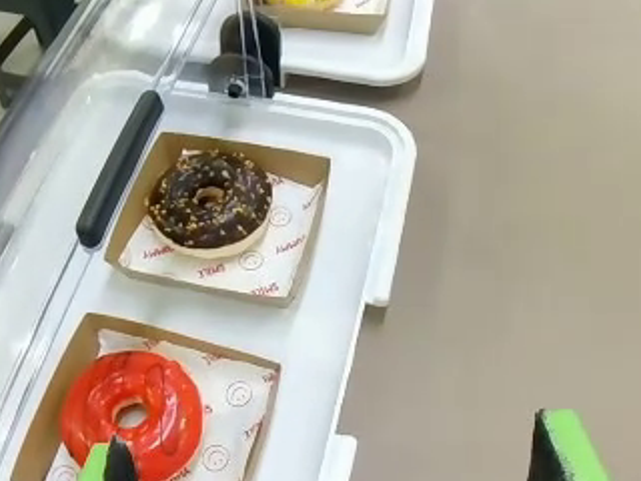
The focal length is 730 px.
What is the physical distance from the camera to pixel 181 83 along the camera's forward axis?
619mm

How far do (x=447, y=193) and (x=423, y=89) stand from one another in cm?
12.0

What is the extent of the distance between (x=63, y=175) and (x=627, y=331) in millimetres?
416

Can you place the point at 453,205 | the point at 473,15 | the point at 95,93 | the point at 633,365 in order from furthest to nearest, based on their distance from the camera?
1. the point at 473,15
2. the point at 453,205
3. the point at 633,365
4. the point at 95,93

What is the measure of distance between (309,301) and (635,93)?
39.9 cm

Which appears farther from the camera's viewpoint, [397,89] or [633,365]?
[397,89]

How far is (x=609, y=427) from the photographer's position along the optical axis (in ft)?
1.566

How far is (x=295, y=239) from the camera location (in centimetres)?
54.9

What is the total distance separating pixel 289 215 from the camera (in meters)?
0.559

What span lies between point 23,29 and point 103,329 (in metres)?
1.682

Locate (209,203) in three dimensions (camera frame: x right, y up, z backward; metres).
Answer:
(-0.082, 0.027, -0.531)

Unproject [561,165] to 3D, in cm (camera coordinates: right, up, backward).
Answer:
(21.1, 6.4, -60.7)

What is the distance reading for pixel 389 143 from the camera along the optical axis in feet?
1.928

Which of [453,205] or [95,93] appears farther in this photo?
[453,205]

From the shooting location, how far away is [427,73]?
665 mm

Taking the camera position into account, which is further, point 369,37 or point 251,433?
point 369,37

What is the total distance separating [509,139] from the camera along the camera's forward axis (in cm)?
62.2

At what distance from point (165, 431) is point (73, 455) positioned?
64 mm

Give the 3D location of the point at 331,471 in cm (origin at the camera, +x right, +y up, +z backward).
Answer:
(0.8, -14.2, -43.2)

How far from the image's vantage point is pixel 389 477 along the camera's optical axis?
45.6cm

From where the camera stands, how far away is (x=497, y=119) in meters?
0.636

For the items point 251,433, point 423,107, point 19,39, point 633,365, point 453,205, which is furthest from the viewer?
point 19,39

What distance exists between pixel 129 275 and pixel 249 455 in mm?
163
